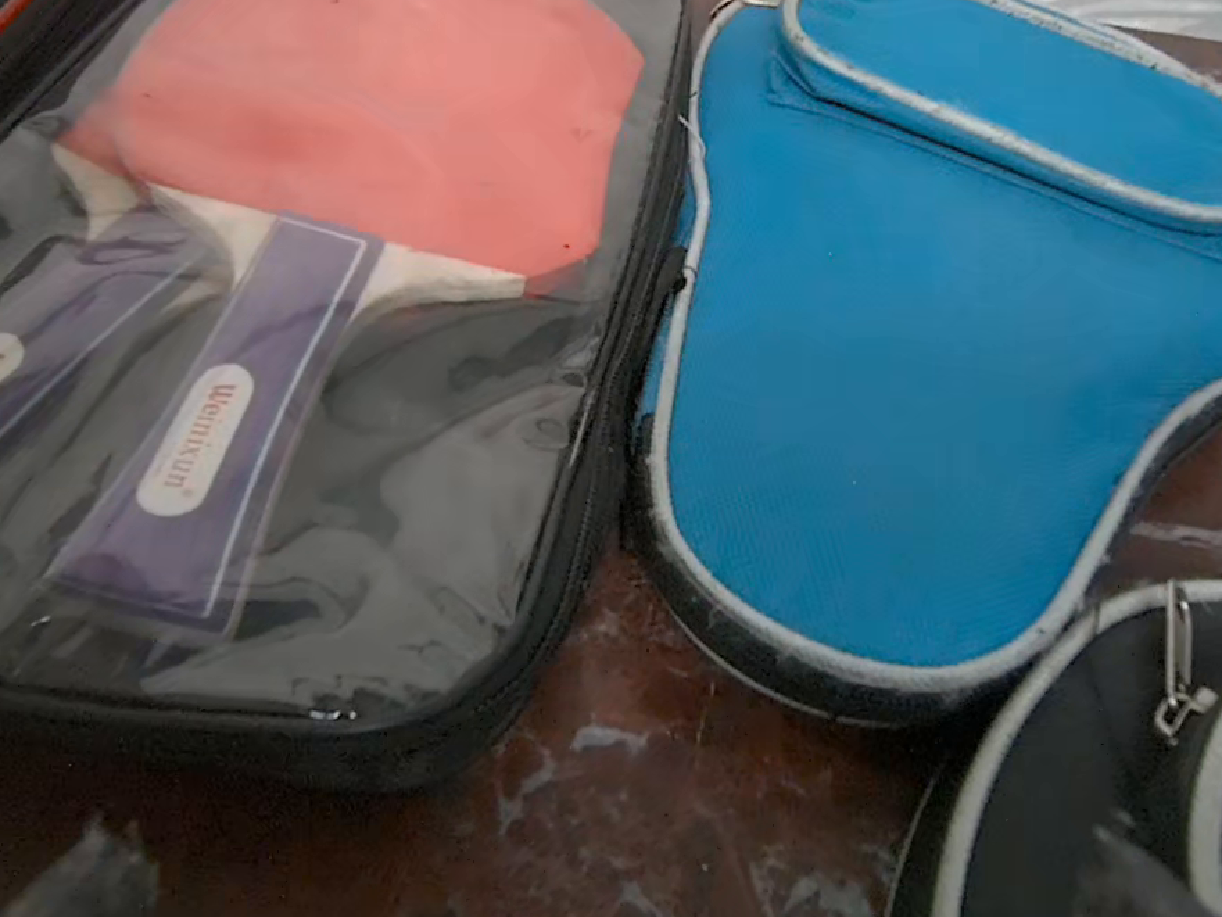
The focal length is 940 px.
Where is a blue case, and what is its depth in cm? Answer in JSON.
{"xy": [1007, 253], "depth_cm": 24.2}
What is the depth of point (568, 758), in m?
0.179
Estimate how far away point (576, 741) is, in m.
0.182
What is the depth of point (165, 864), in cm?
16.0
